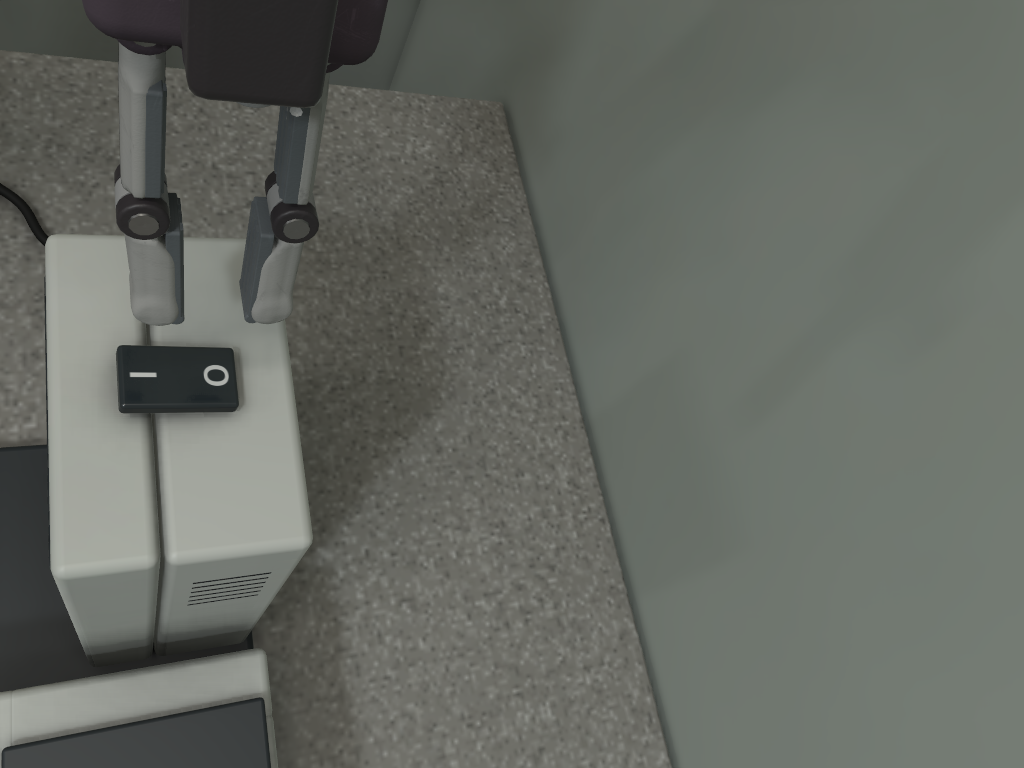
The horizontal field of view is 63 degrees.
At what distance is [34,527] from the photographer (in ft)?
1.441

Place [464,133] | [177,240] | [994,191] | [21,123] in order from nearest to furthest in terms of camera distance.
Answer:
[177,240] → [994,191] → [21,123] → [464,133]

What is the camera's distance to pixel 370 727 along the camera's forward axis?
0.477m

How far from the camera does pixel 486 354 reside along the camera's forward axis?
1.996 feet

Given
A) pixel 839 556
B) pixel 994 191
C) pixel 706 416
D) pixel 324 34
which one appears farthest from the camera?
pixel 706 416

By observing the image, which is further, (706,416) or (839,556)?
(706,416)

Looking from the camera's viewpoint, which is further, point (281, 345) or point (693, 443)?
point (693, 443)

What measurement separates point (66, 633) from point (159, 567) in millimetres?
202

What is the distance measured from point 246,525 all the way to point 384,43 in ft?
2.636

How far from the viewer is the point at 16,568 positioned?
0.429m

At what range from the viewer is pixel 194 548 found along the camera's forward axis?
0.848ft

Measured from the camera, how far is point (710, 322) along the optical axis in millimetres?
484

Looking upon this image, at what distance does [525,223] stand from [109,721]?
0.456 m

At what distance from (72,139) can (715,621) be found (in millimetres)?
512

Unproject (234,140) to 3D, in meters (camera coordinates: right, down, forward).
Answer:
(-0.199, -0.174, 0.603)

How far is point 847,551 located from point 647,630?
0.632ft

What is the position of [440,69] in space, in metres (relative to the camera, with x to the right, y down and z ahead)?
(-0.073, -0.320, 0.856)

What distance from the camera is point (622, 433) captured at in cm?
57.5

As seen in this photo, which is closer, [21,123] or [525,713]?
[525,713]

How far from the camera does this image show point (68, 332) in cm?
27.1

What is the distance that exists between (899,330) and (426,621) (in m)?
0.314

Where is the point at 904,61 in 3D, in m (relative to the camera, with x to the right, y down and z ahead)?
(0.167, -0.137, 0.359)

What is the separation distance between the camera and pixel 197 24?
134 mm
